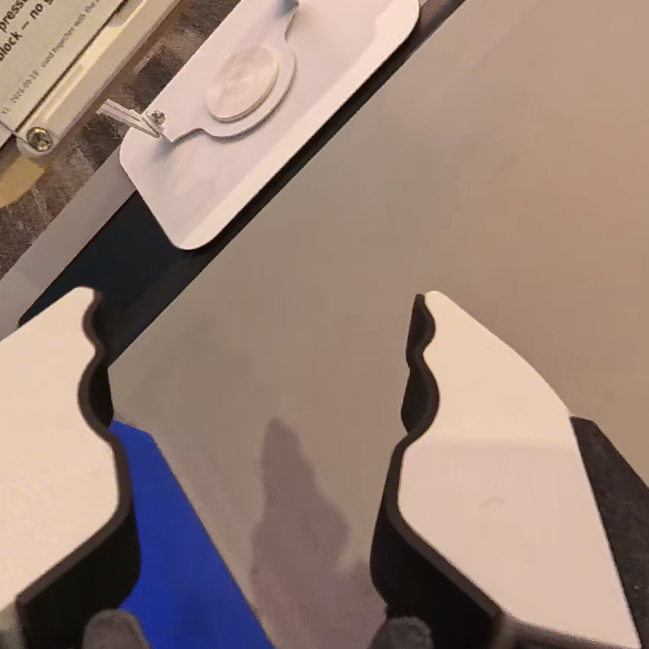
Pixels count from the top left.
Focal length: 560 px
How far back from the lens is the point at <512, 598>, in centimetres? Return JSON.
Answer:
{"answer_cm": 6.6}
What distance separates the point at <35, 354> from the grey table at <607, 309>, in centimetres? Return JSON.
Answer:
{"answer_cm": 23.5}
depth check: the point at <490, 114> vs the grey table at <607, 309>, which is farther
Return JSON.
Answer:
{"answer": "point at <490, 114>"}
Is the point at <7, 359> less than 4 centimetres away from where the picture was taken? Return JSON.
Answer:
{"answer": false}
